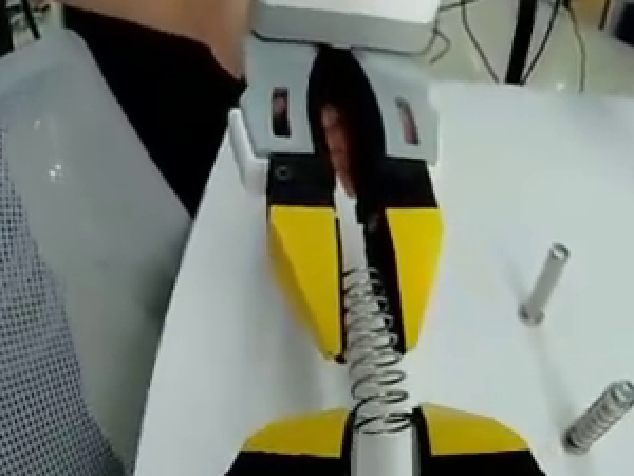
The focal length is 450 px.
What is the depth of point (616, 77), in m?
3.127
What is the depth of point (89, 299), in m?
0.220
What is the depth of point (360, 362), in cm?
12.7
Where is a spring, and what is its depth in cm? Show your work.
Position in the image: (373, 343)
Endpoints: (344, 354), (397, 347)
Apparent size = sqrt((397 - 344)**2 + (354 - 347)**2) = 53 px
Physical size ~ 1.6 cm
Depth = focal length * physical size / apparent size = 450 * 1.6 / 53 = 13.6 cm
